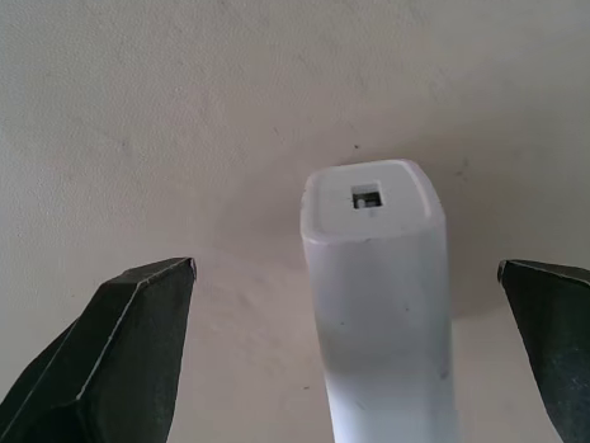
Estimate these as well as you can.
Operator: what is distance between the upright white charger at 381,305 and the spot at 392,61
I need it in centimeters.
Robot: ~5.1 centimeters
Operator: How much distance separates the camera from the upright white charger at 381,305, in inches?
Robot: ~3.3 inches
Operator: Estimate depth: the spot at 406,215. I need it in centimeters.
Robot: ~8.5 centimeters
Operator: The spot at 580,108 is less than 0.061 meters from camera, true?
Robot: No
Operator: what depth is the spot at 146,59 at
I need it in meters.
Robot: ~0.105 meters
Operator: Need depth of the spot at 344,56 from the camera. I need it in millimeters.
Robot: ~102 millimeters
